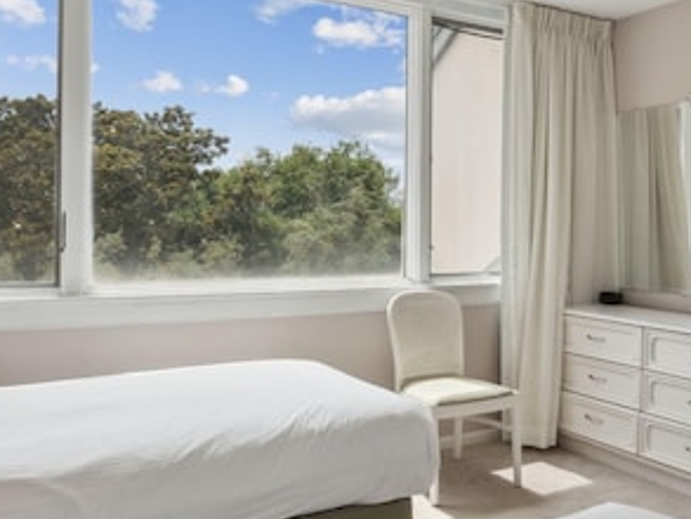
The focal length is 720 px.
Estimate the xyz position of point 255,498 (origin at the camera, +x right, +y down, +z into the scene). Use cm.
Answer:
(-24, 67, 211)

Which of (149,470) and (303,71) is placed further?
(303,71)

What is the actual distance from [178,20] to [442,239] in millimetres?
1852

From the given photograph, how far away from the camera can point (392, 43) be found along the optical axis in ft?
13.4

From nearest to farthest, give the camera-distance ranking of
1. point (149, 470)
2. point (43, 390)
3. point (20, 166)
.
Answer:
point (149, 470), point (43, 390), point (20, 166)

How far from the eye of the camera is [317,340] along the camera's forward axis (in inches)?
150

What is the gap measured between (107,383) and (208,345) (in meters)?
0.75

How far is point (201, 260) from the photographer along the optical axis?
3.64 meters

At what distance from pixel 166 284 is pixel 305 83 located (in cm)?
126

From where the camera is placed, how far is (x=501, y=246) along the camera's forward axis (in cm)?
428

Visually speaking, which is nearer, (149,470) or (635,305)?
(149,470)

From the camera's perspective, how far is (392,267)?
4152 millimetres

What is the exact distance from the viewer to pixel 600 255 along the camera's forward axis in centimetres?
434

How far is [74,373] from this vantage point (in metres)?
3.29

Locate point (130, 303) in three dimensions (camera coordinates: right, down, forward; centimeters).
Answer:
(-91, 19, 336)

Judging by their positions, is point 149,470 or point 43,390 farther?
point 43,390

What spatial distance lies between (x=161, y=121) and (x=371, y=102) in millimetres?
1142

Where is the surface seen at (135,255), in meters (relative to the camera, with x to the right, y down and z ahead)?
(-0.94, -0.02, 3.50)

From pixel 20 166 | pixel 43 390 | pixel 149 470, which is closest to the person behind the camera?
pixel 149 470

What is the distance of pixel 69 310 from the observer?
325 centimetres

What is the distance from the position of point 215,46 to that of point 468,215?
5.67ft

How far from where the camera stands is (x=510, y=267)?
4.12 metres

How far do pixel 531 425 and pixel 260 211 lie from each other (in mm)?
1985
